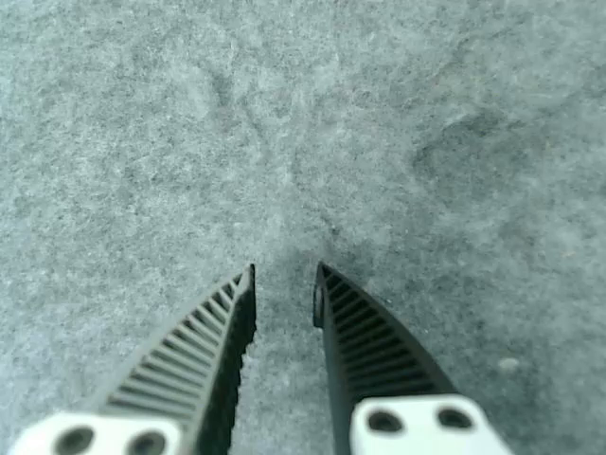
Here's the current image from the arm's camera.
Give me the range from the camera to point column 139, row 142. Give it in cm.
Roughly 15.7 centimetres from the viewpoint.
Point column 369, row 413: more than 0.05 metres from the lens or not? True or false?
True
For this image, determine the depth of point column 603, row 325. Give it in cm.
About 13.4 centimetres from the camera.
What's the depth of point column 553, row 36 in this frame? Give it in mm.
Somewhere near 155 millimetres.
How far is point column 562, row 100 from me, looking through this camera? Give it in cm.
That's 15.0 centimetres.
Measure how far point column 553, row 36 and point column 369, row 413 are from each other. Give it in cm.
My estimate is 15.2 centimetres.
